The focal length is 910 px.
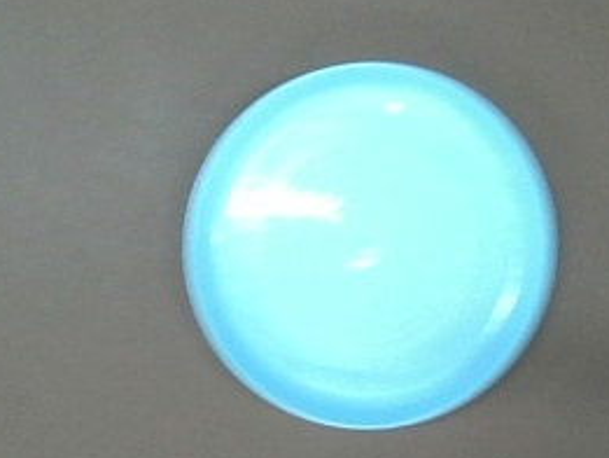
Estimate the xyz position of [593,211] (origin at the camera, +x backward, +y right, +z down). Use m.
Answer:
(-0.470, 0.149, -0.008)

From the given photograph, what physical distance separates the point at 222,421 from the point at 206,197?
0.121m

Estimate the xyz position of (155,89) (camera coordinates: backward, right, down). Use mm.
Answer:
(-499, -80, -72)

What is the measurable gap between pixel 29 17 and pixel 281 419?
0.836 feet

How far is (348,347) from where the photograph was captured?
1.568 feet

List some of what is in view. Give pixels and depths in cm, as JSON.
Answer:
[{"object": "pale blue plate", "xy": [372, 241], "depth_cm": 47.8}]

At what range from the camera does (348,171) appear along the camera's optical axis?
481mm

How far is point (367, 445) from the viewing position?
0.478 m

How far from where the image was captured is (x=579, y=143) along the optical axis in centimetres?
47.2

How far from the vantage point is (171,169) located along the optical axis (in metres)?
0.496

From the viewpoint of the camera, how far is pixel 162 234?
0.496 metres

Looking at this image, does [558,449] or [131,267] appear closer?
[558,449]

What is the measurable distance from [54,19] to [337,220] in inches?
7.34

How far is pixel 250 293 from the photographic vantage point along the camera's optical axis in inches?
19.03

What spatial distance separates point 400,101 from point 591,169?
104 mm

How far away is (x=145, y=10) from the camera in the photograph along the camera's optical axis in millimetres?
501
